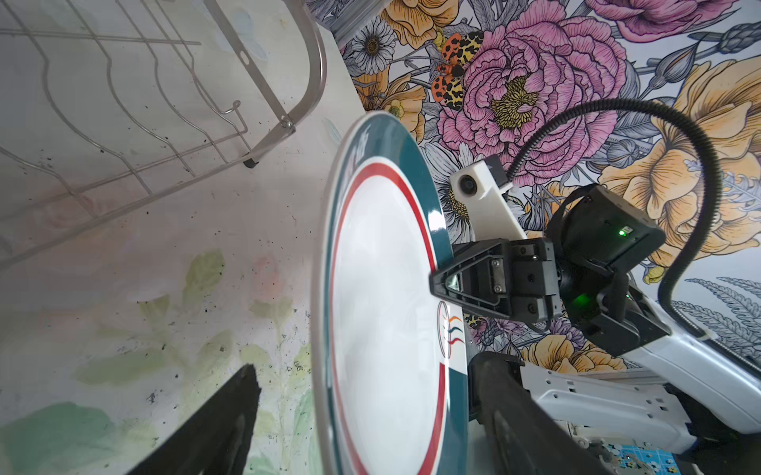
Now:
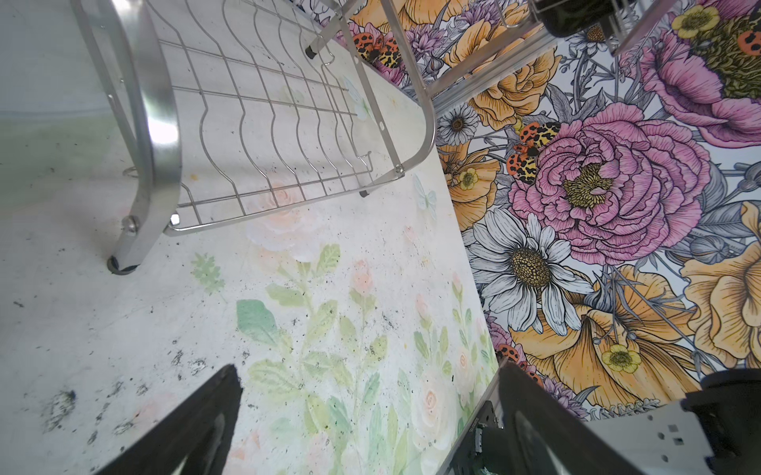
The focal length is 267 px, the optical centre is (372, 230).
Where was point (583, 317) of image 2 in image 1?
hidden
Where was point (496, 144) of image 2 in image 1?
[418, 66]
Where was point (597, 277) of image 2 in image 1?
[527, 198]
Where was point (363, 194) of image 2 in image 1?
[249, 163]
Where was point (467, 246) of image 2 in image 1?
hidden
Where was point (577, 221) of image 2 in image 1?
[506, 144]
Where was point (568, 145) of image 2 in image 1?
[492, 58]
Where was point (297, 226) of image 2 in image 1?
[127, 247]
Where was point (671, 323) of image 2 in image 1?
hidden
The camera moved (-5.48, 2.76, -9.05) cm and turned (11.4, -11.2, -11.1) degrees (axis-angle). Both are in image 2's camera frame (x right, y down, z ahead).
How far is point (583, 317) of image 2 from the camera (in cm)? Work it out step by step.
Same point in image 1: hidden, so can't triangulate
Estimated depth: about 65.6 cm
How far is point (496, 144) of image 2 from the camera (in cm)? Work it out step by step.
Same point in image 1: (418, 66)
Lens distortion: small, but non-square pixels can throw off triangulation
Estimated depth: about 77.9 cm
